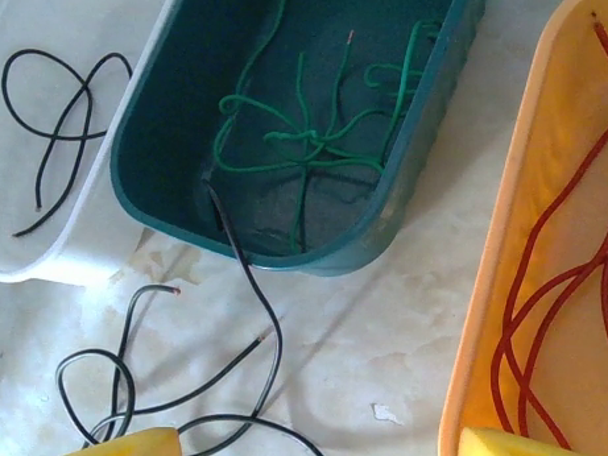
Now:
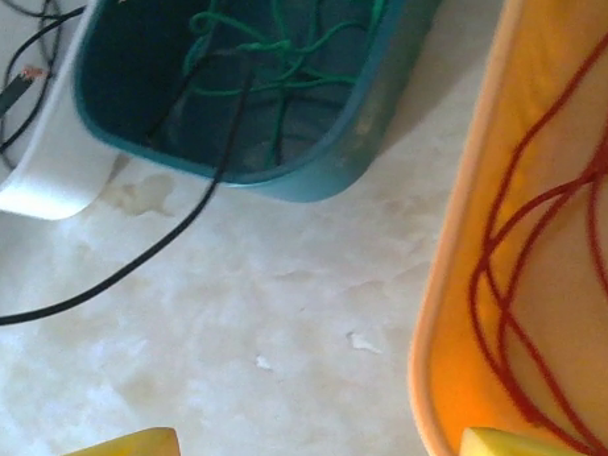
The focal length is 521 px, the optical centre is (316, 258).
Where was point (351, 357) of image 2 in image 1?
[375, 428]
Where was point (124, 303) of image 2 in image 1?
[151, 368]
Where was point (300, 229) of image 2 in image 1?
[323, 301]
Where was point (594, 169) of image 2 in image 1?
[605, 251]
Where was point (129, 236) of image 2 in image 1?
[157, 302]
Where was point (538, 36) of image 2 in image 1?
[549, 129]
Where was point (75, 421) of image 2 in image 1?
out of view
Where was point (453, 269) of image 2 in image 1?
[477, 355]
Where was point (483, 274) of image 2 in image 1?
[504, 352]
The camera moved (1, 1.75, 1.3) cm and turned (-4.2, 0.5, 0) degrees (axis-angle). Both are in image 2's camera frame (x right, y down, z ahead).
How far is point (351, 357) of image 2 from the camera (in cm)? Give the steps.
Match in image 1: (375, 428)
Lens distortion: small
With the camera's turn undone = (375, 428) rotated by (4.2, -0.5, 0) degrees = (369, 387)
Shift in y = 387 - 357 = 30 px
Pixels from centre = 387 - 258 = 129 px
Depth = (focal length × move down - pixels from centre × move ahead) / shift = (521 × 1.75 - 129 × 1.3) / 30 = (911.75 - 167.7) / 30 = 744.05 / 30 = 24.8 cm
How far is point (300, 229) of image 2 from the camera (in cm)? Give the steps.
Match in image 1: (323, 301)
Lens distortion: small
With the camera's turn undone = (323, 301) rotated by (4.2, -0.5, 0) degrees = (318, 263)
Shift in y = 263 - 229 = 34 px
Pixels from centre = 263 - 258 = 5 px
Depth = (focal length × move down - pixels from centre × move ahead) / shift = (521 × 1.75 - 5 × 1.3) / 34 = (911.75 - 6.5) / 34 = 905.25 / 34 = 26.6 cm
